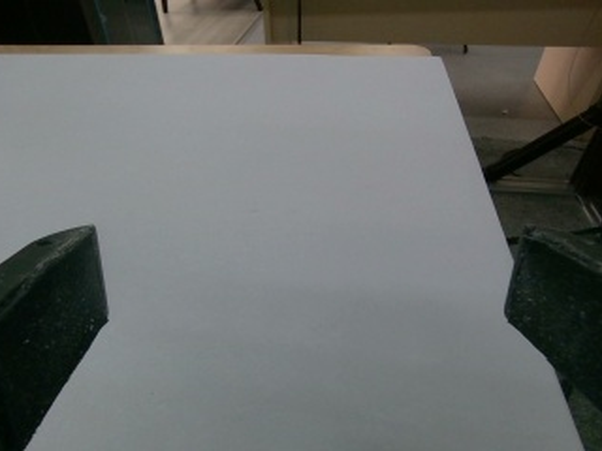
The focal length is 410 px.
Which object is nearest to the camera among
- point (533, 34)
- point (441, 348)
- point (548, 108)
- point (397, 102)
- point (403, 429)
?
point (403, 429)

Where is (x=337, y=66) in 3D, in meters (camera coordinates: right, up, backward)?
(0.031, 0.138, -0.357)

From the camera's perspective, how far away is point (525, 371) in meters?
0.145

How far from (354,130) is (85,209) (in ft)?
0.563

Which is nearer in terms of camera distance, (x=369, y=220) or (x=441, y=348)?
(x=441, y=348)

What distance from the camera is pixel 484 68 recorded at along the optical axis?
2.070 meters

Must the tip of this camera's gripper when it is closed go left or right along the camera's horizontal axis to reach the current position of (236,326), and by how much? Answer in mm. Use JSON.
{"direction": "left", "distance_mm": 29}

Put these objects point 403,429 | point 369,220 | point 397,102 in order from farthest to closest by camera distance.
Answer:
point 397,102 → point 369,220 → point 403,429

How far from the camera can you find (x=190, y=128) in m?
0.283

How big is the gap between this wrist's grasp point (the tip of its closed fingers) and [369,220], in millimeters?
98

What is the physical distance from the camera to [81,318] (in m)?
0.080

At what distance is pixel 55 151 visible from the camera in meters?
0.267

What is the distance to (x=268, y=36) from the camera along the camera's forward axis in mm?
1513

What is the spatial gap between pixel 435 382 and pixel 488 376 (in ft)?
0.061

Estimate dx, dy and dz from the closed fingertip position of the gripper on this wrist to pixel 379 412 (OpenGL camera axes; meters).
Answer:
(0.022, -0.055, -0.022)

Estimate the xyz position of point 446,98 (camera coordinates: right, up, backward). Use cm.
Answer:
(10.6, 9.3, -30.3)

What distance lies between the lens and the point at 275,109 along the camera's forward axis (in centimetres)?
30.0

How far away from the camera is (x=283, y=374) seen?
5.71 inches

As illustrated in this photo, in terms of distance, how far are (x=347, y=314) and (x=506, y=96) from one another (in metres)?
1.967

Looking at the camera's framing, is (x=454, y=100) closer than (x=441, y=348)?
No

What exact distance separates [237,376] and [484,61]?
239.1 centimetres

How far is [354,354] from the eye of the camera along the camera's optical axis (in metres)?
0.151

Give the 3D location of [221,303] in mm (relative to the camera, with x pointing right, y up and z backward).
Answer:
(-33, -33, -169)

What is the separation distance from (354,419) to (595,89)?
1714 millimetres

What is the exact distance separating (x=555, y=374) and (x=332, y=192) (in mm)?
127

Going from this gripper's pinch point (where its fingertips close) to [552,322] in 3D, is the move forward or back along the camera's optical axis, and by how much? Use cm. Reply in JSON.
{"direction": "back", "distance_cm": 3.0}

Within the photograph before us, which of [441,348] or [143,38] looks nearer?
[441,348]
